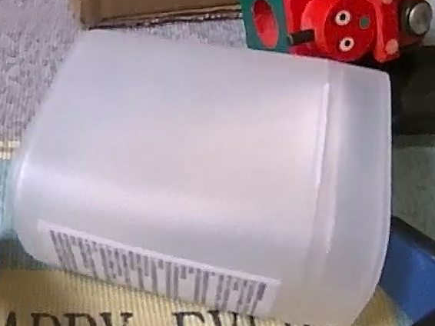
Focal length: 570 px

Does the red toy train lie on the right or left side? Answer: right
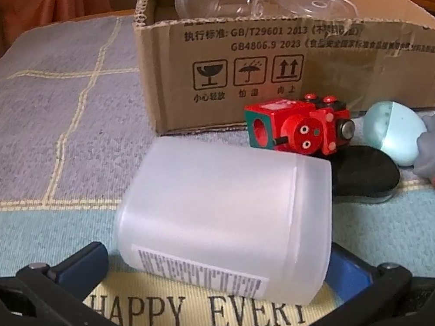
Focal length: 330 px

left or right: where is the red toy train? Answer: right
